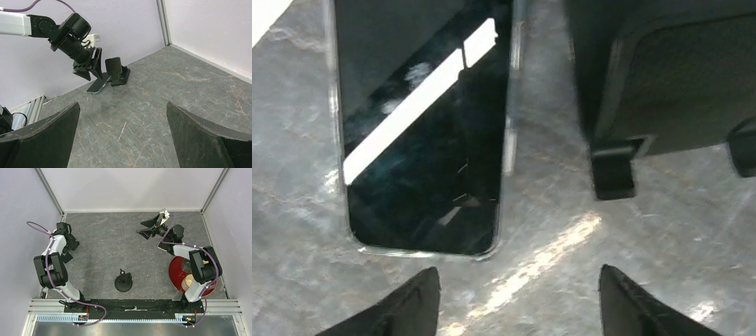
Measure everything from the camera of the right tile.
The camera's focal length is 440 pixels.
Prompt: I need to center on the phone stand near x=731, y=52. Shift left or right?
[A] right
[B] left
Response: A

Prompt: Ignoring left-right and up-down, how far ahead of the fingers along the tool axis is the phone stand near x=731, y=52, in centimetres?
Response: 0.6 centimetres.

